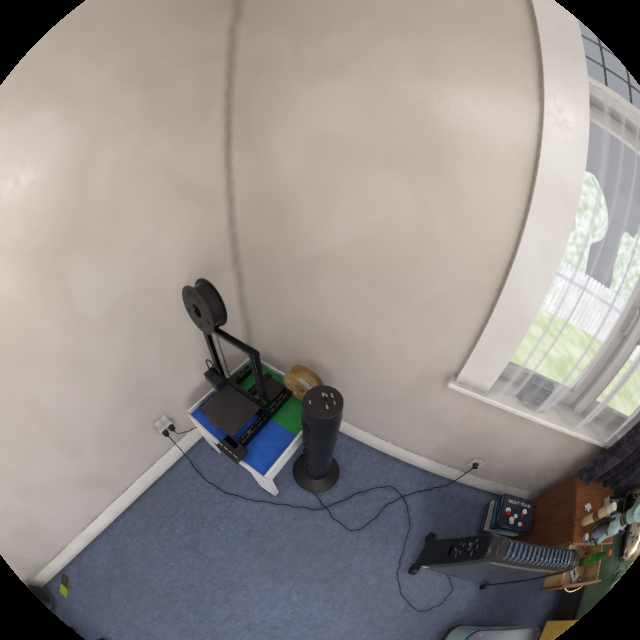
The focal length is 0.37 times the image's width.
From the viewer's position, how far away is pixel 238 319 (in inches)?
52.22

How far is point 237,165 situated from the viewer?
0.836m

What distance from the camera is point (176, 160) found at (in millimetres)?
648

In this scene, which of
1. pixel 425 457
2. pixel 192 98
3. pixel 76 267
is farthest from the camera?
pixel 425 457

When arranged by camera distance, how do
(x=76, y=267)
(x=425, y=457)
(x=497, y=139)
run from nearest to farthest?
(x=497, y=139), (x=76, y=267), (x=425, y=457)

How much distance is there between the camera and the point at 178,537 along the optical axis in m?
0.743

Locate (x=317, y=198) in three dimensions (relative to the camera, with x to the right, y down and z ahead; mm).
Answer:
(-9, -418, 750)

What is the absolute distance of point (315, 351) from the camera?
1.167 meters

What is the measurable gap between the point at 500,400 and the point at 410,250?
26.15 inches

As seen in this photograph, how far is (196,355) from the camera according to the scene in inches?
44.14

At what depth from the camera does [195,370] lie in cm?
114.3

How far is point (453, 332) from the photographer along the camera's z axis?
0.727 metres

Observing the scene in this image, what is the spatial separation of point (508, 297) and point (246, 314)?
1.258 meters

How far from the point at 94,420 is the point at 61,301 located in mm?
538

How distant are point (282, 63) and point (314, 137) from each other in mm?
364

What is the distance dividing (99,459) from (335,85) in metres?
1.790

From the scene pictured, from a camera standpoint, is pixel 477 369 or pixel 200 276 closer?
pixel 477 369

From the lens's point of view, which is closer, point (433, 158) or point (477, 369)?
point (433, 158)

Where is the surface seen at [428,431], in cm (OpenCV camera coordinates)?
(54.5, 56.0, 102.7)

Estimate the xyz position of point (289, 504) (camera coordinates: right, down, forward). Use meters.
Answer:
(-0.166, 1.002, 1.022)

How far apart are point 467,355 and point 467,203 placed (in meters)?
0.512

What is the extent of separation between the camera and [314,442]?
789 millimetres

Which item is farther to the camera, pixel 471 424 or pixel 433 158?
pixel 471 424
